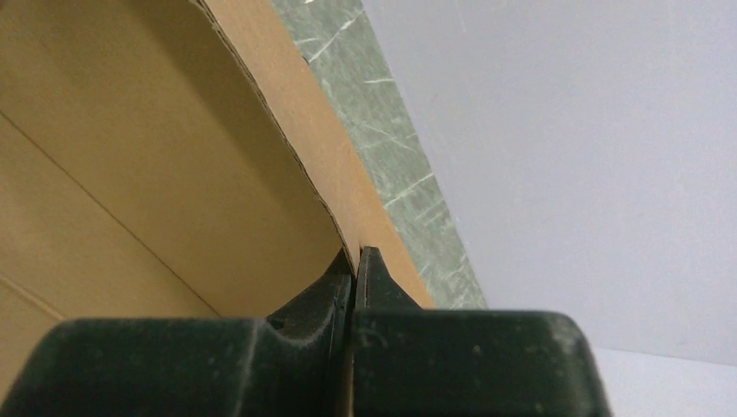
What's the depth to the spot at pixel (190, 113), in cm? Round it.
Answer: Approximately 19 cm.
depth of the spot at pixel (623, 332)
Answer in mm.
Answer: Approximately 588 mm.
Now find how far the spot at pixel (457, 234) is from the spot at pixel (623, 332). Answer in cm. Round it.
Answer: Approximately 30 cm.
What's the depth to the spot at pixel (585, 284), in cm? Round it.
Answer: Approximately 57 cm.
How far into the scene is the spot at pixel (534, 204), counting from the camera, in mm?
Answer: Approximately 528 mm.
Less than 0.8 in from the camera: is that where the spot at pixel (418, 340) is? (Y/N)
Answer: N.
